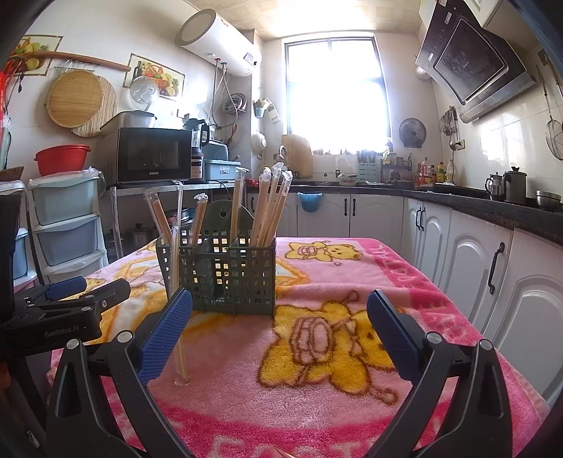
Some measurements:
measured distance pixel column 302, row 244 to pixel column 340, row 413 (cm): 55
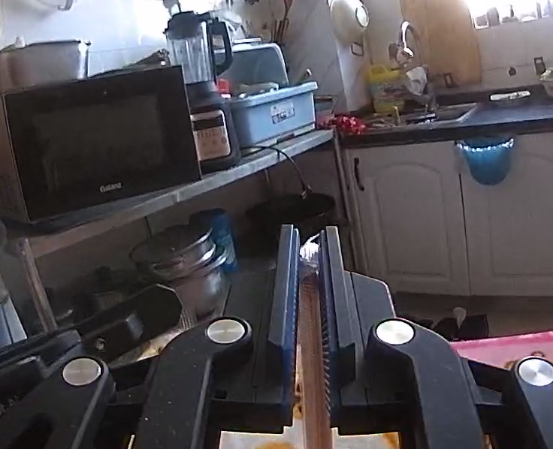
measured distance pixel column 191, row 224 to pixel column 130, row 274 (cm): 24
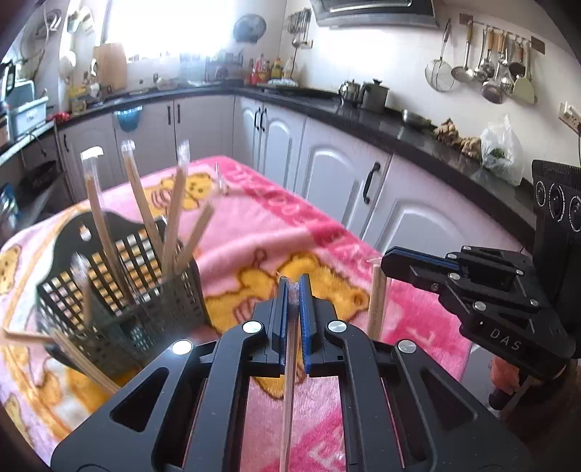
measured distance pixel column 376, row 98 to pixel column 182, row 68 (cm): 152
